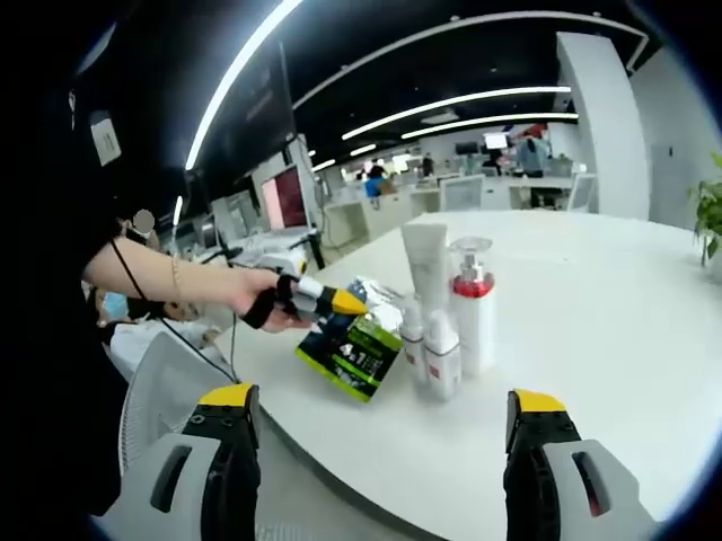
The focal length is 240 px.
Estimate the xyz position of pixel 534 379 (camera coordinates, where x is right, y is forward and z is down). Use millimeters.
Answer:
(192, 220, 121)

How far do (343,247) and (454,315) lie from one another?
371.6cm

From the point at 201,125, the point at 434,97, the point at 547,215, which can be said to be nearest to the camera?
the point at 547,215

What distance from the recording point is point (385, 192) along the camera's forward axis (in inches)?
118.72

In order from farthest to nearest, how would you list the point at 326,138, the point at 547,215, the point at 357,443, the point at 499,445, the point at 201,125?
the point at 326,138 > the point at 201,125 > the point at 547,215 > the point at 357,443 > the point at 499,445

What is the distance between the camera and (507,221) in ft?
2.684

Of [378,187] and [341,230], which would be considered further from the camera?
[341,230]

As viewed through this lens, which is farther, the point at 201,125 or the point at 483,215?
the point at 201,125

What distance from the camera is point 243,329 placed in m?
0.527

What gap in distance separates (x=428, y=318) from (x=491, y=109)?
5.705 meters

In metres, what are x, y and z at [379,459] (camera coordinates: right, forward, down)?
(0.005, 0.190, 0.183)

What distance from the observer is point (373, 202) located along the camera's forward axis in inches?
117.64

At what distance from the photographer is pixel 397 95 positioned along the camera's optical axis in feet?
11.314

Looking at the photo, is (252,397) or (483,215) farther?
(483,215)

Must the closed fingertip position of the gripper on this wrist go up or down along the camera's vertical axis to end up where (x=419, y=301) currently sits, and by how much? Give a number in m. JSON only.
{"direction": "up", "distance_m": 0.032}

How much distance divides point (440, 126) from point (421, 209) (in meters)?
3.234

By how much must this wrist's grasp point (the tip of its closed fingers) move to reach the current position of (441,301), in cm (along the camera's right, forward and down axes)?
(5.9, 11.6, -3.1)

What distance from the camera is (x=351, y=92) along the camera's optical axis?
314.1 centimetres

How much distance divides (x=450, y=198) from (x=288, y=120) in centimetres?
153.9

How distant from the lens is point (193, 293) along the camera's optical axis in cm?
24.4

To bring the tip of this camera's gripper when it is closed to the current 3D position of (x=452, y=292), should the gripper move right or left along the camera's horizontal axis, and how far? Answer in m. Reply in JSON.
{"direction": "right", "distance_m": 0.067}

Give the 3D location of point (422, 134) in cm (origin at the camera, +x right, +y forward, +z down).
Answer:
(108.5, 463.1, -331.0)

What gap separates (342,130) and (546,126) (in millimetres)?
4558

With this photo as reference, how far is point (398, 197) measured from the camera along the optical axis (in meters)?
2.708

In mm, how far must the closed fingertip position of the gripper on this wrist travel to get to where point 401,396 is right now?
164

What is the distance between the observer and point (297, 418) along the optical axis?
0.258 m

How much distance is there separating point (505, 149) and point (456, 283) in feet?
16.864
